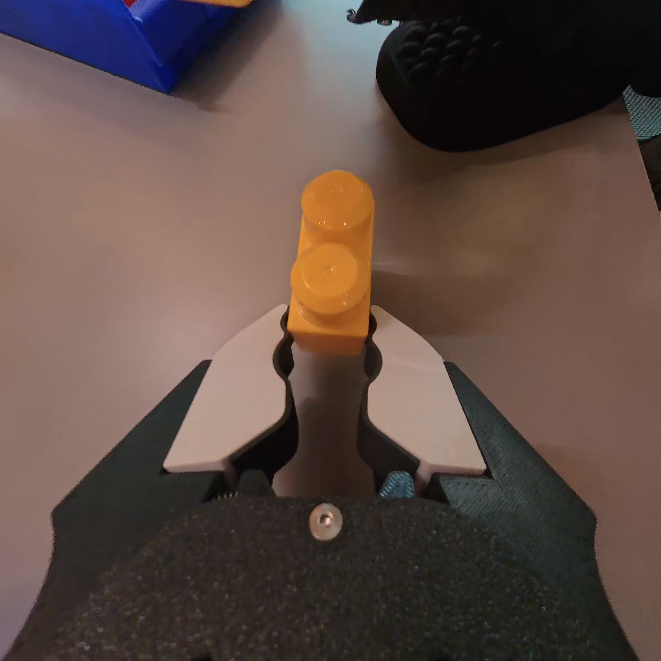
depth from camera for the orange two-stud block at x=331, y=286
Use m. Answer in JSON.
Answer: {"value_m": 0.093}
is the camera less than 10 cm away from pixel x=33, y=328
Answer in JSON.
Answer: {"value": false}
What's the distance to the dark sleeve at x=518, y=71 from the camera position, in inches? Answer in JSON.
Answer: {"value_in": 7.7}
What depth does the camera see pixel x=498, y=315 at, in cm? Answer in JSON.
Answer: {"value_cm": 17.1}
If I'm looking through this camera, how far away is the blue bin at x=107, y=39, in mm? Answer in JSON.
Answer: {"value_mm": 197}
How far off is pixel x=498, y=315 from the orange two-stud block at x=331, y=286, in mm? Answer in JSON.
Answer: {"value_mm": 130}
